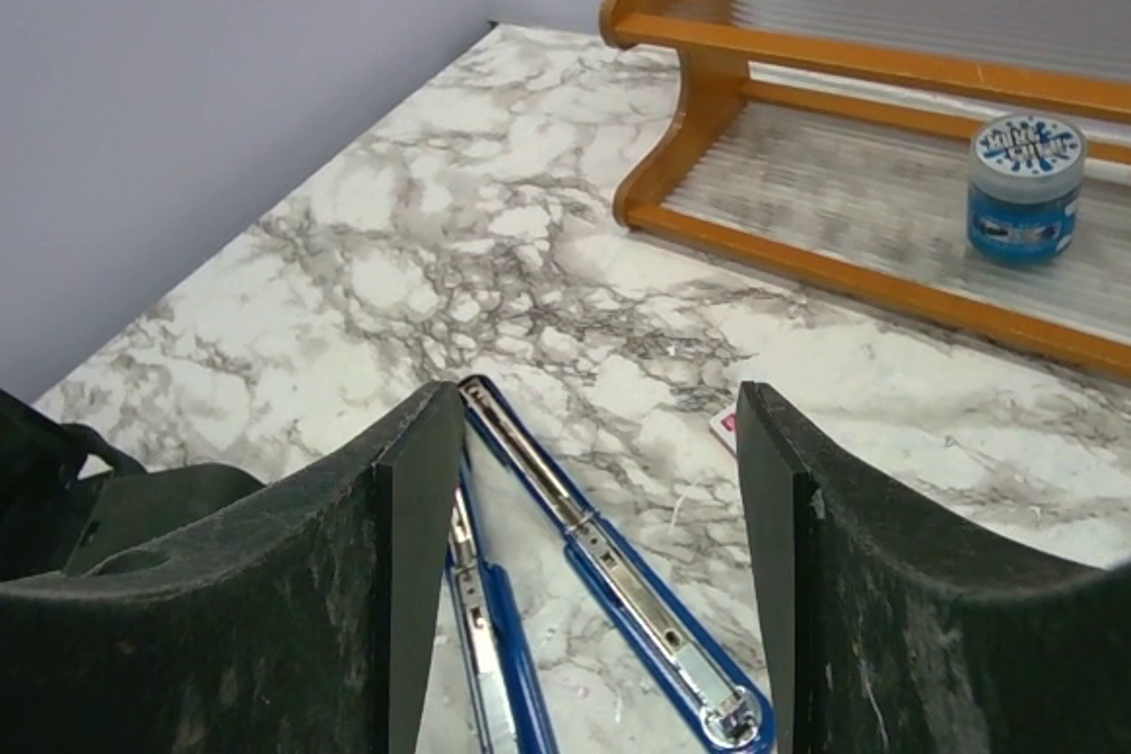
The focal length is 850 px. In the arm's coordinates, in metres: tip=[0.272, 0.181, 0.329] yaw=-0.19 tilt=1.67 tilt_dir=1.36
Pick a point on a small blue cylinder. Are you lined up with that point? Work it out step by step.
Small blue cylinder: at (1025, 146)
Spot straight below the gripper: below the image
Offset right in the image ≈ 0.193 m
Offset up in the image ≈ 0.324 m
Image right, in the arm's axes = (cos(yaw), sin(yaw)) = (cos(-0.19), sin(-0.19)) = (0.982, -0.189)
Image up, in the arm's axes = (-sin(yaw), cos(yaw)) = (0.189, 0.982)
Move = offset right · image right + offset up · image up = 0.193 · (0.982, -0.189) + 0.324 · (0.189, 0.982) = (0.251, 0.282) m
New position = tip + move = (0.272, 0.181) + (0.251, 0.282) = (0.523, 0.463) m
Distance to move = √(0.251² + 0.282²) = 0.378 m
Lined up (within 0.02 m)? 0.378 ≥ 0.02, so no
